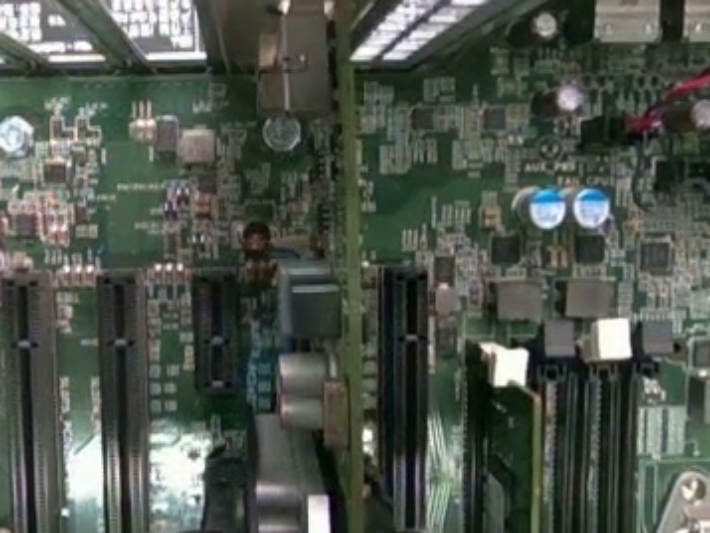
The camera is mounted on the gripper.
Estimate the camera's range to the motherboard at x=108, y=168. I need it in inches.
6.5 inches.
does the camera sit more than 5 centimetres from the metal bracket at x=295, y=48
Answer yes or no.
Yes.
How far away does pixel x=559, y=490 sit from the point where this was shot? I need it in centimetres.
18.5 centimetres.
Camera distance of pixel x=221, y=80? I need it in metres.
0.166 metres.
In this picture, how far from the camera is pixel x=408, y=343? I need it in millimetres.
171 millimetres.
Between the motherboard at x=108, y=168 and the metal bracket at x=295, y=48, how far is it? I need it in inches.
2.6 inches.
